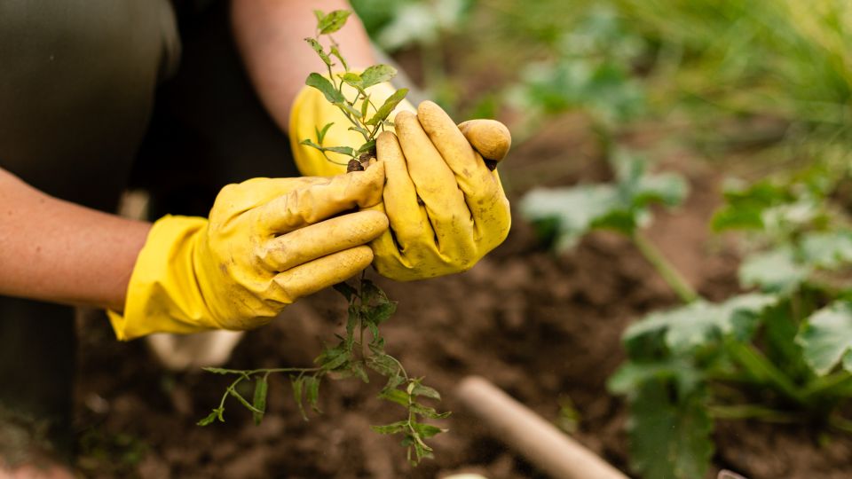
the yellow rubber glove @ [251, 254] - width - 3.8 inches.
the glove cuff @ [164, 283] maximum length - 3.6 inches.
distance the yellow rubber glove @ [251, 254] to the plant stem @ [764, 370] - 19.8 inches.
